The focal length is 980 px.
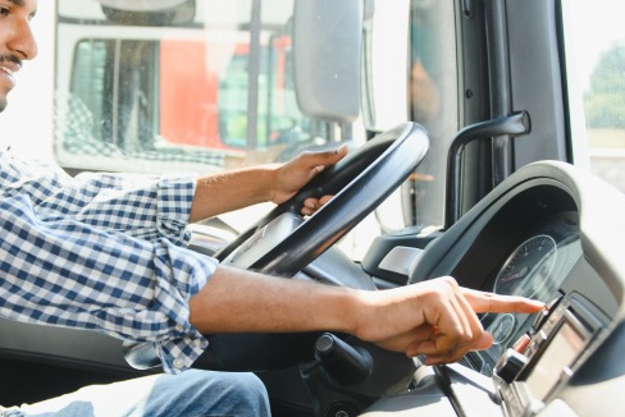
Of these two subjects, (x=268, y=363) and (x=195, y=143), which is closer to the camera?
(x=268, y=363)

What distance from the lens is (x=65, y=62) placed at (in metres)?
2.48

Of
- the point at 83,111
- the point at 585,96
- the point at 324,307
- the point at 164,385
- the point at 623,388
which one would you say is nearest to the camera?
the point at 623,388

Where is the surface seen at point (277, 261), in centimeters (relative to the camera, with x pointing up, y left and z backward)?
(-7, 5, -134)

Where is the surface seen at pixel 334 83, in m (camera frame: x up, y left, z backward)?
(0.28, -0.05, -2.27)

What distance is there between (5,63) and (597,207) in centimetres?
91

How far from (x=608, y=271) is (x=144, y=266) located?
0.52 meters

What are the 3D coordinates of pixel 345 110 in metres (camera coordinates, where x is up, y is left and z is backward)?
(0.22, -0.07, -2.28)

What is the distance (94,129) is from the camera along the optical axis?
2.46 metres

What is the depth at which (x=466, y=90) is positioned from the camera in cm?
217

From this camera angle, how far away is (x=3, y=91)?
1537 mm

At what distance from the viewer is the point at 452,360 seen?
1.18 metres

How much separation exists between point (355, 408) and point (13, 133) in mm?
1367

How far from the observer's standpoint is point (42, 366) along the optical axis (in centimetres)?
212

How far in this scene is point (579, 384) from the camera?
103 centimetres

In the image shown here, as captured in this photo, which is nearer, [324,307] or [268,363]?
[324,307]

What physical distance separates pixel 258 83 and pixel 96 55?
1.37ft

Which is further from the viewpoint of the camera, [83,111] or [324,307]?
[83,111]

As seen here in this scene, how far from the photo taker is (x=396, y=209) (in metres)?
2.49

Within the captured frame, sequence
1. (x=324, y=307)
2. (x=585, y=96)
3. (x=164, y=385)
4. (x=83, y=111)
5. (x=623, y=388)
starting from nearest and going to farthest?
1. (x=623, y=388)
2. (x=324, y=307)
3. (x=164, y=385)
4. (x=585, y=96)
5. (x=83, y=111)

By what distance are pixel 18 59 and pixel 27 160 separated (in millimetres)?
389

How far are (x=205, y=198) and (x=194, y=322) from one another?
691mm

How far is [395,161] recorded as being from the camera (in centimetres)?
144
